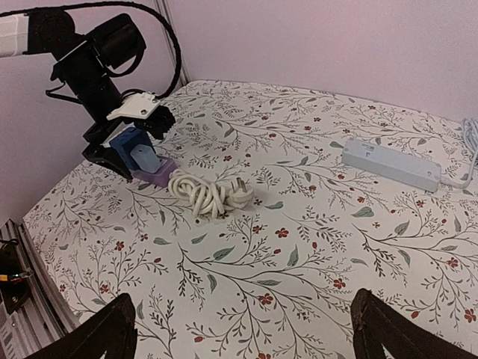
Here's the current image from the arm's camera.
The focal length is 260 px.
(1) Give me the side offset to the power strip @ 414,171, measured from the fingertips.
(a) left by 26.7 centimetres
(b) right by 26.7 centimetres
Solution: b
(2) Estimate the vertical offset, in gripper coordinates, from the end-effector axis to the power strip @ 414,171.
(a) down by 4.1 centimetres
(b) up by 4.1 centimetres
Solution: a
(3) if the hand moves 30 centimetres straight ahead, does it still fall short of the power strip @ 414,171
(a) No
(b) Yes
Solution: a
